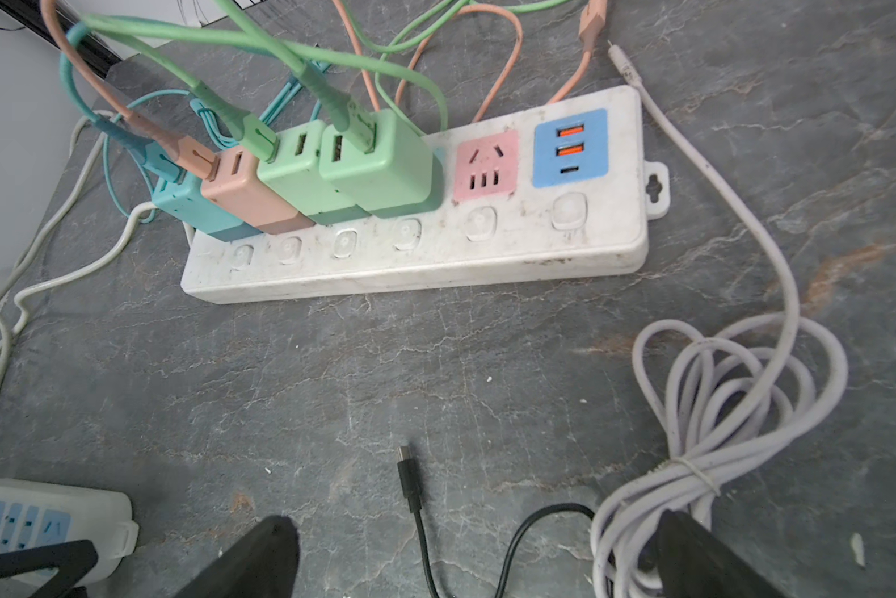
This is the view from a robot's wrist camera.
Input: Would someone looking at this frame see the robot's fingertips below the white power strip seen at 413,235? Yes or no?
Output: Yes.
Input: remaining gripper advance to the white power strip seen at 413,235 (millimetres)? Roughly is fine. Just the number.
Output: 130
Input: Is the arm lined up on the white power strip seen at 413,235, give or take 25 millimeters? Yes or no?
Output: No.
